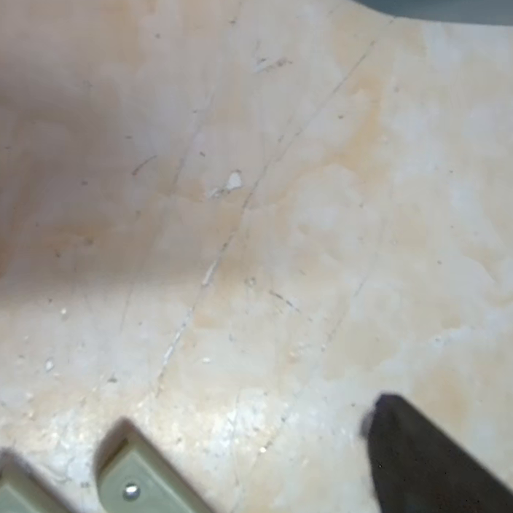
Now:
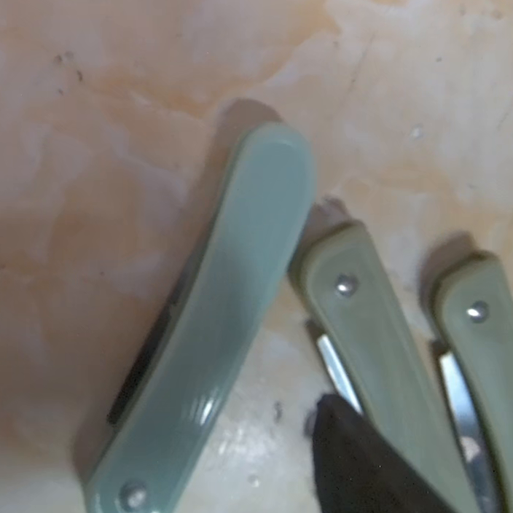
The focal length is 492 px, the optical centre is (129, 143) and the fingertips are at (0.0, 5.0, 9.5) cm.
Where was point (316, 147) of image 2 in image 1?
out of view
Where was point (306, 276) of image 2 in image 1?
out of view
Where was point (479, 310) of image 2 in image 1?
[134, 487]
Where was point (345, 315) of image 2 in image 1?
out of view
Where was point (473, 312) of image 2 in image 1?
[131, 489]
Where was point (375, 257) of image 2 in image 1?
[34, 486]
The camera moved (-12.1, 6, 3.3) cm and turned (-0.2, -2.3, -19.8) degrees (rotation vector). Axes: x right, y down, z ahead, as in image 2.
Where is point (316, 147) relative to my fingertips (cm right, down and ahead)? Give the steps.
Same point in image 1: out of view, so can't triangulate
Estimated depth ≈ 12.9 cm
Right of the camera = (x - centre x) × depth / focal length = (316 - 129) × 12.9 / 492 = 4.9 cm
Down from the camera = (y - centre y) × depth / focal length = (147 - 143) × 12.9 / 492 = 0.1 cm
From the fingertips = (right, down, depth) - fingertips = (4.9, 0.1, 12.9) - (0.0, 5.0, 9.5) = (4.9, -4.9, 3.4) cm
Is that point where the fingertips would close? no
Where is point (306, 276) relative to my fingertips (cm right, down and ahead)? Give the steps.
Same point in image 1: out of view, so can't triangulate
Estimated depth ≈ 12.2 cm
Right of the camera ≈ 4.4 cm
Down from the camera ≈ 3.1 cm
From the fingertips = (right, down, depth) - fingertips = (4.4, 3.1, 12.2) - (0.0, 5.0, 9.5) = (4.4, -1.9, 2.7) cm
Is that point where the fingertips would close? no
